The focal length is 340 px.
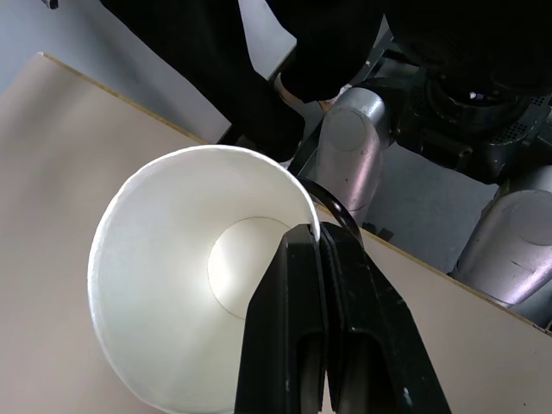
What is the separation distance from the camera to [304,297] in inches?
2.54

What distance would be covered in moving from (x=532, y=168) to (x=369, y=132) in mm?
150

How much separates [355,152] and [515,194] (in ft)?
0.51

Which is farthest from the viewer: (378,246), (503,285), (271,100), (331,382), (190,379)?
(271,100)

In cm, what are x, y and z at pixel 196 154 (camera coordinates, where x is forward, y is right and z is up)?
(9.8, -2.3, 1.5)

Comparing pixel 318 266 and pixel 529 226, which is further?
pixel 529 226

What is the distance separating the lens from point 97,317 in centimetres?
9.4

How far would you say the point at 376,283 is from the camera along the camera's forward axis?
68 millimetres

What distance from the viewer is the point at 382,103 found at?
1.139ft

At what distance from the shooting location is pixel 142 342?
0.10m

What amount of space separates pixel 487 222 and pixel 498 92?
15.5 cm

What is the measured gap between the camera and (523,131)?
28.2 centimetres

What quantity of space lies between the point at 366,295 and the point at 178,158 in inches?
2.55

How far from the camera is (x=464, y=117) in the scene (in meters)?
0.28

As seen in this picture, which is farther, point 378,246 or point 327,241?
point 378,246

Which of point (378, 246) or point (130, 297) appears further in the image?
point (378, 246)

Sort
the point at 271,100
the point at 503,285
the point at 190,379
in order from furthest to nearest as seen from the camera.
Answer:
the point at 271,100
the point at 503,285
the point at 190,379

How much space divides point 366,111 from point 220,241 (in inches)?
9.88

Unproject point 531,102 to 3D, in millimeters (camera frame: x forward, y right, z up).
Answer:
(283, 216, 90)

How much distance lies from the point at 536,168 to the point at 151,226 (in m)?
0.34

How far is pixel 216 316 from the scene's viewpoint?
14.3cm

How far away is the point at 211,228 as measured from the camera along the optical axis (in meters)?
0.15

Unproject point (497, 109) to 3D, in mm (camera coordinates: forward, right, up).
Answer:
(270, 178, 79)
